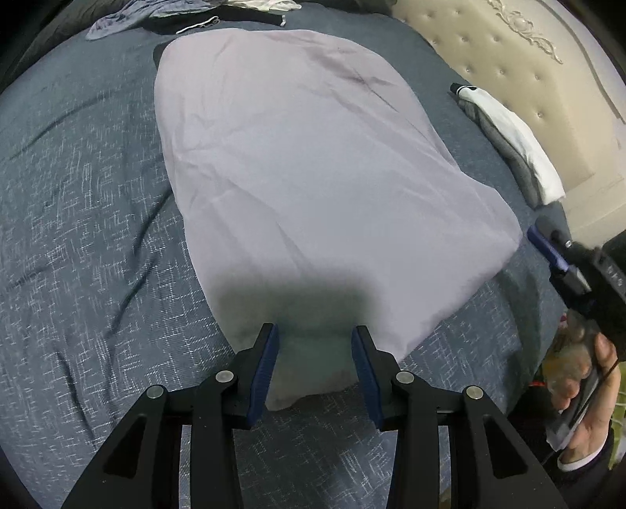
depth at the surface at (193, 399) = 6.4 centimeters
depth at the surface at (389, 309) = 13.7 centimeters
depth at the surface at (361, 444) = 14.2 centimeters
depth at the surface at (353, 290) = 13.4 centimeters
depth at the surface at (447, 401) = 6.2 centimeters
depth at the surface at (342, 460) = 13.6 centimeters
